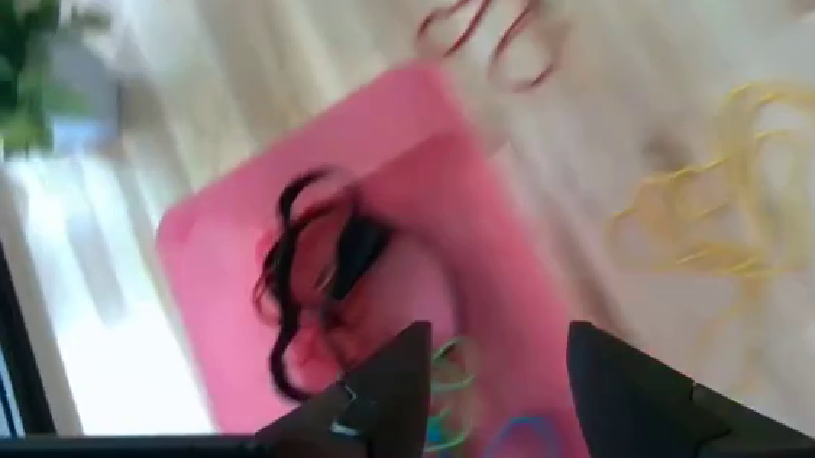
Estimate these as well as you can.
Prompt: State the distance between the gripper fingertips and the translucent pink bin near [394, 135]. Use centimetres. Leave out the unit.
Response: 21.3

